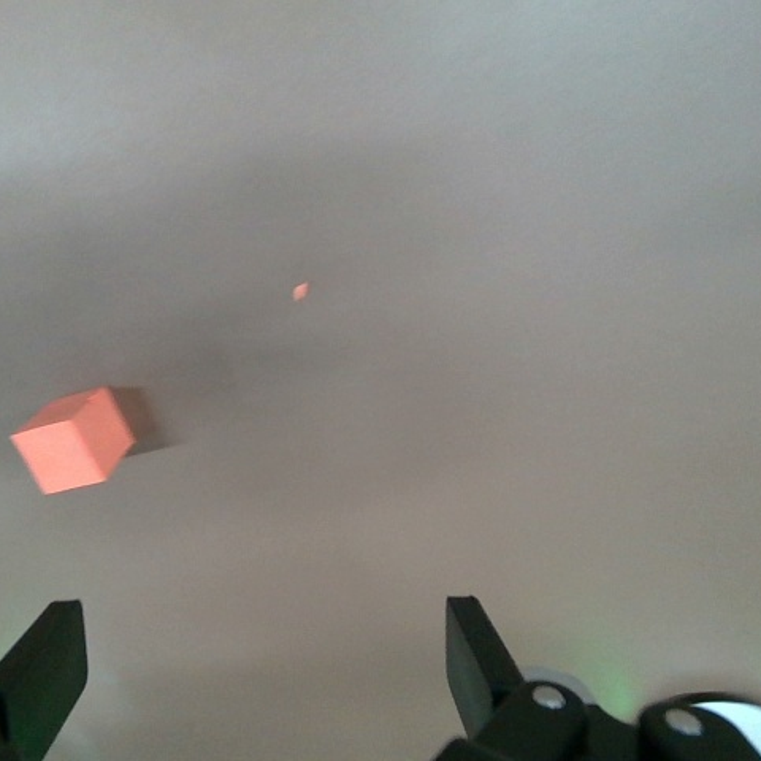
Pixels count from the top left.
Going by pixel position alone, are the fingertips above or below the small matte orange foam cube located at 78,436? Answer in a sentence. In the image, the fingertips are below the small matte orange foam cube located at 78,436.
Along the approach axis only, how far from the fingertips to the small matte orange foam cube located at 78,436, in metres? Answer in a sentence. The approach-axis offset between the TCP and the small matte orange foam cube located at 78,436 is 0.314 metres.
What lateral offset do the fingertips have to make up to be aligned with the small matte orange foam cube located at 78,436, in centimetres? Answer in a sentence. The horizontal offset in the image from the tool tip to the small matte orange foam cube located at 78,436 is 16.4 centimetres to the left.
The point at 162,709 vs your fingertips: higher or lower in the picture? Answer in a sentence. In the picture, the point at 162,709 appears lower than the fingertips.
